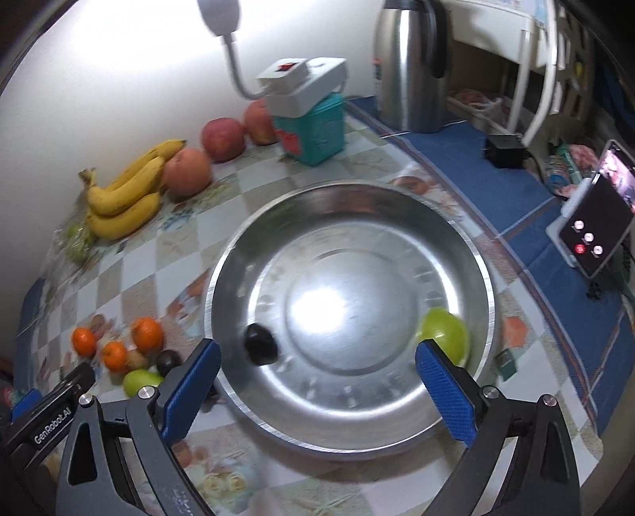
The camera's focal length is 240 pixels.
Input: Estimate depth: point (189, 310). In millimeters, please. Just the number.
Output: 220
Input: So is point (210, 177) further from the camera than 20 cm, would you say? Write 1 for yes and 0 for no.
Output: 1
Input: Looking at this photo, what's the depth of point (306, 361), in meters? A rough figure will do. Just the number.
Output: 0.18
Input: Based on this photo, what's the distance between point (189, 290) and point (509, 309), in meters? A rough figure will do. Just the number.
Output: 0.32
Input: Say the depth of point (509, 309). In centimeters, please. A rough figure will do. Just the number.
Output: 17
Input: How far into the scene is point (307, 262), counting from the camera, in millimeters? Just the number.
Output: 228
